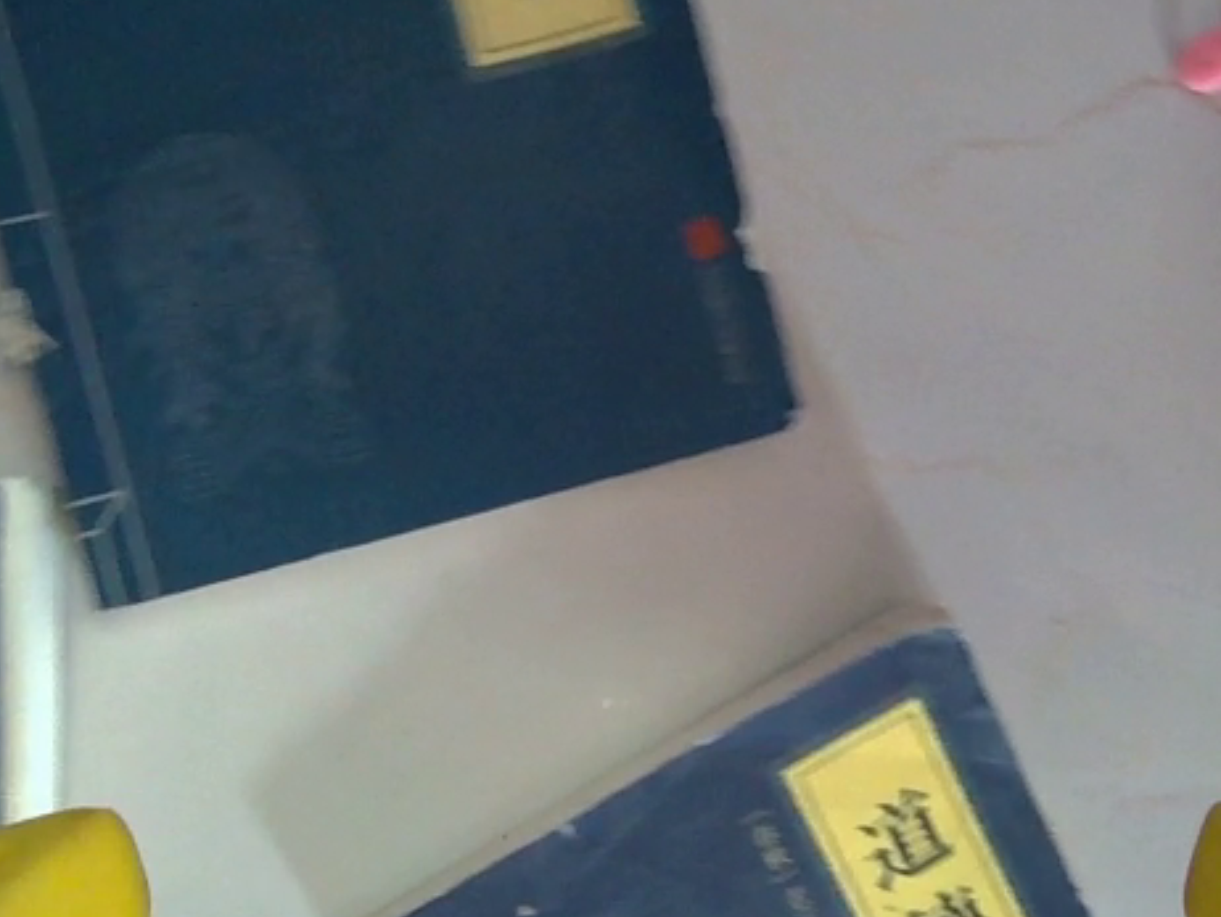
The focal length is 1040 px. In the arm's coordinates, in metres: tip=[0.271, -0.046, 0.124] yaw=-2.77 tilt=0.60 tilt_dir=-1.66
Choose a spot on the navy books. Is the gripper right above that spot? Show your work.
Navy books: at (368, 239)
Going straight down, the gripper lands at: (499, 702)
Offset right in the image ≈ -0.025 m
Offset up in the image ≈ 0.084 m
Image right, in the arm's axes = (cos(yaw), sin(yaw)) = (cos(-2.77), sin(-2.77)) = (-0.932, -0.363)
Image up, in the arm's axes = (-sin(yaw), cos(yaw)) = (0.363, -0.932)
Move = offset right × image right + offset up × image up = -0.025 × (-0.932, -0.363) + 0.084 × (0.363, -0.932) = (0.054, -0.069) m
New position = tip + move = (0.271, -0.046) + (0.054, -0.069) = (0.325, -0.115) m
Length of the move = √(0.054² + (-0.069)²) = 0.088 m
Lined up (within 0.02 m)? 0.088 ≥ 0.02, so no
